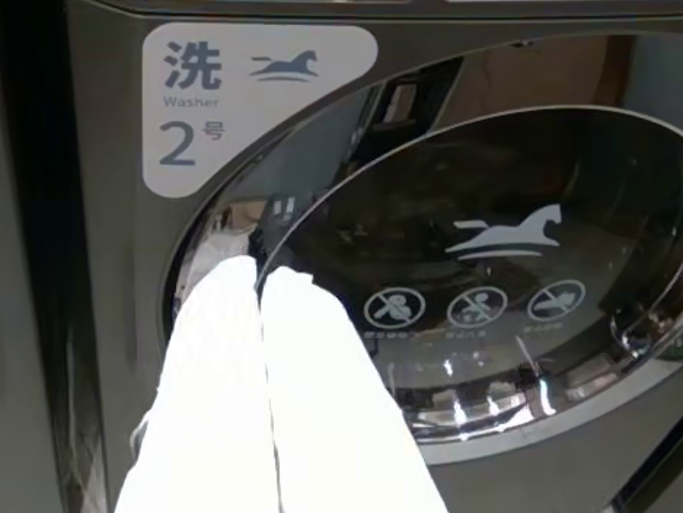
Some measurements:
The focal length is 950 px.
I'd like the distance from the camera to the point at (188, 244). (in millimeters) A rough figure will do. That's 750 millimeters.
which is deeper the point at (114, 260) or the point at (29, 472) The more distant is the point at (29, 472).
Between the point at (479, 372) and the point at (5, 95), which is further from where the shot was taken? The point at (479, 372) is the more distant one.
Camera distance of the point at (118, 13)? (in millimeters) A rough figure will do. I'd say 589 millimeters.
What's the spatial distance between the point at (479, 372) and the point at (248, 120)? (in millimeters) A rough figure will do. Just about 425 millimeters.
